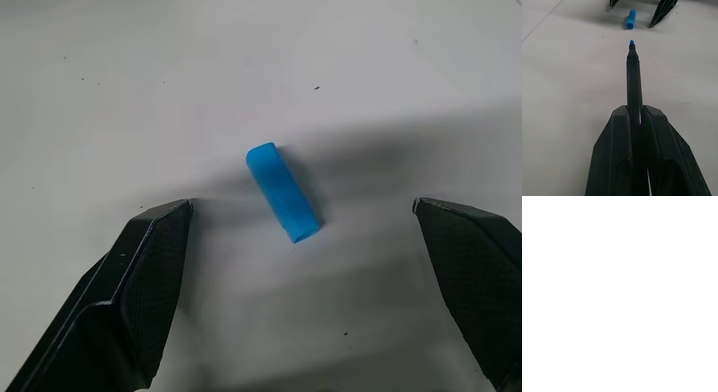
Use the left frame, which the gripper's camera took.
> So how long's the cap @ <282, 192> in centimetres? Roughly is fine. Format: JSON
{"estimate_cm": 3}
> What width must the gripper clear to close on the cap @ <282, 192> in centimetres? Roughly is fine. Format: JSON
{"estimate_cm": 1}
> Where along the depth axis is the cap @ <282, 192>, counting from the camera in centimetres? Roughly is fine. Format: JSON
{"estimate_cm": 10}
